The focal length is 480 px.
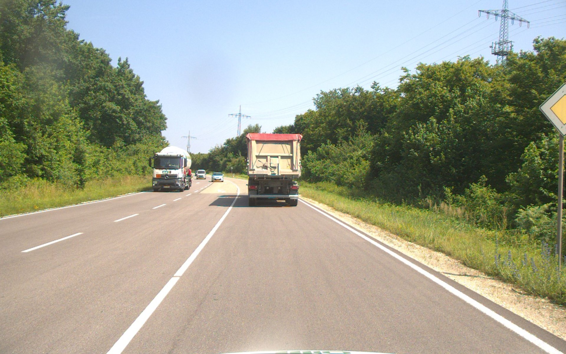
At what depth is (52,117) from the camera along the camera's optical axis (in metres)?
30.9

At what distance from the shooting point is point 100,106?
62.3 m

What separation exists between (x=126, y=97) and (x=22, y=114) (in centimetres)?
3767

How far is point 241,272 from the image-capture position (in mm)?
7513

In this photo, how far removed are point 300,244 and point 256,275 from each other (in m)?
3.29

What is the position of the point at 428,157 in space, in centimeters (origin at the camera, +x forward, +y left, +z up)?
(2554, -754, 84)

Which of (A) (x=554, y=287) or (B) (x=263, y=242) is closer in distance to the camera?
(A) (x=554, y=287)

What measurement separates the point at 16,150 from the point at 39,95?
3.50 metres

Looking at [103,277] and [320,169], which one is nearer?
[103,277]

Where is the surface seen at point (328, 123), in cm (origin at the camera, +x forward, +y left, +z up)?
(6754, -576, 686)

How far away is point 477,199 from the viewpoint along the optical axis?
18.9 meters

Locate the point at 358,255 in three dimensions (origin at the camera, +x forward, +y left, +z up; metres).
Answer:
(9.22, -1.37, -1.49)

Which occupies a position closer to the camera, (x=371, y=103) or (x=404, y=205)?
(x=404, y=205)

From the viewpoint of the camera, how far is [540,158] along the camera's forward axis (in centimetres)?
1670

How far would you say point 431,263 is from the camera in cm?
869

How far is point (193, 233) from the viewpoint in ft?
40.3

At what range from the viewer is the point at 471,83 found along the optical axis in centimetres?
2787

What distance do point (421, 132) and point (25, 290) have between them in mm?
22921

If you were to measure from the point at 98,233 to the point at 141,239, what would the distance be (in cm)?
163

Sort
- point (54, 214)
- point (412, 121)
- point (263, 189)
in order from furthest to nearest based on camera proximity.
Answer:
point (412, 121), point (263, 189), point (54, 214)

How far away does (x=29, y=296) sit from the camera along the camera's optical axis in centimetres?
586

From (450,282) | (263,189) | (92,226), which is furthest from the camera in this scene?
(263,189)

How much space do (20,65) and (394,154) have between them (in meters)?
41.1
